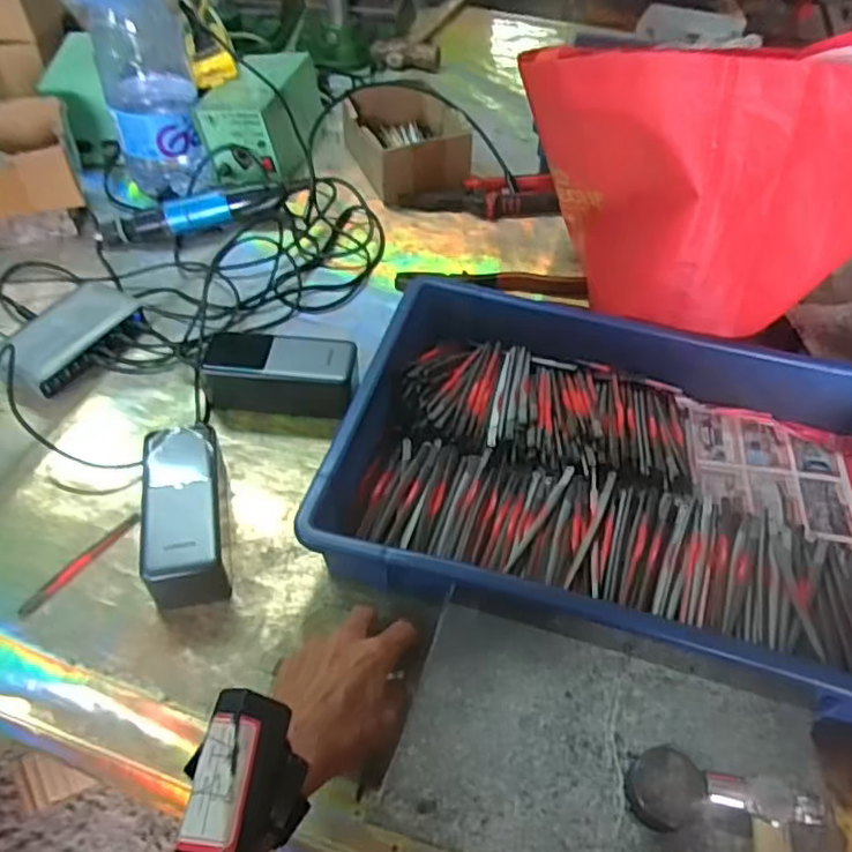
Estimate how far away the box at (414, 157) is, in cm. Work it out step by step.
Opposite edges: (345, 144), (472, 144)
Physical size parallel to the image plane ~ 15.4 cm
Apparent size = 472 - 345 = 127 px
Focal length ~ 690 px
Distance = focal length * physical size / apparent size = 690 * 15.4 / 127 = 83.7 cm
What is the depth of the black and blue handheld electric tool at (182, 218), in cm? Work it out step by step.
Opposite edges: (101, 236), (288, 194)
Physical size parallel to the image plane ~ 21.0 cm
Apparent size = sqrt((288 - 101)**2 + (236 - 194)**2) = 192 px
Distance = focal length * physical size / apparent size = 690 * 21.0 / 192 = 75.5 cm
